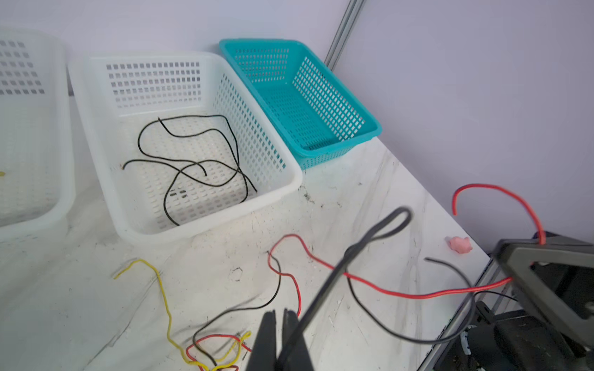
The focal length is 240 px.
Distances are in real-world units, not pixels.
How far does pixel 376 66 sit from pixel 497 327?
663 millimetres

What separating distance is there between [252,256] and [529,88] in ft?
2.115

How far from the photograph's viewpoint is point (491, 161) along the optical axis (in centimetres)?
61.3

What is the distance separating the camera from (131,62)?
411 millimetres

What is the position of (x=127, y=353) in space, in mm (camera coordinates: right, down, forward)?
(-204, 190, 268)

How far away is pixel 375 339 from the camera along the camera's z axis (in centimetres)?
39.1

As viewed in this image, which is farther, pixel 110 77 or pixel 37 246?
pixel 110 77

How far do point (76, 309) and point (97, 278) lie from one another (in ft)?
0.122

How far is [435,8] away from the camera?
61.2 cm

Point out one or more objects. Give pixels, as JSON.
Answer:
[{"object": "black cable", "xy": [345, 259]}]

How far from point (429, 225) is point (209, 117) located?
566 mm

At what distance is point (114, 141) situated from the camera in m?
0.382

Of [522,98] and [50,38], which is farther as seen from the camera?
[522,98]

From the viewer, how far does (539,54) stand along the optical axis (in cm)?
50.9

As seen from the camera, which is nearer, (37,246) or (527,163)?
(37,246)

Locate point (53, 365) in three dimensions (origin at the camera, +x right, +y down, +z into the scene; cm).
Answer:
(-26.9, 18.7, 24.0)

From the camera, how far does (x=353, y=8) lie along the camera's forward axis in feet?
2.427

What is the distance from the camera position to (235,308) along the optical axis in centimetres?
33.9
